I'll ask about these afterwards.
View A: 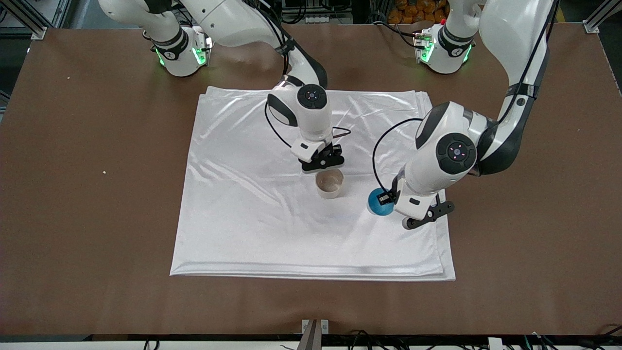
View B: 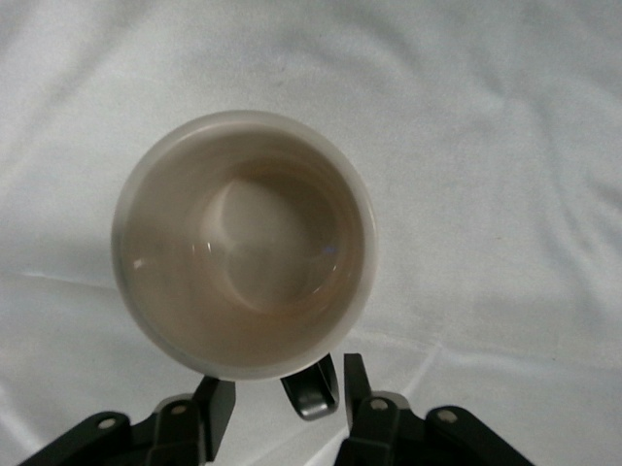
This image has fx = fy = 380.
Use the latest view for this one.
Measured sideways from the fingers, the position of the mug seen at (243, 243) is 0.026 meters to the left.
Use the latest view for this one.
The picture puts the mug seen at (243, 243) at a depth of 0.203 meters.
